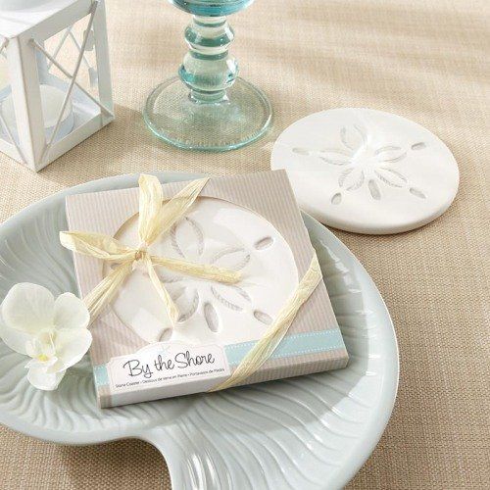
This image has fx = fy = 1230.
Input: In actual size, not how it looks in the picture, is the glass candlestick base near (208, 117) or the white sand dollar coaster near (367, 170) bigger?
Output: white sand dollar coaster
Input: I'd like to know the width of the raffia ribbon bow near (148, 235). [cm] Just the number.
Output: 11.1
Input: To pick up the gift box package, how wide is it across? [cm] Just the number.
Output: 11.8
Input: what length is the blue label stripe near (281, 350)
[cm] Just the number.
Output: 10.9
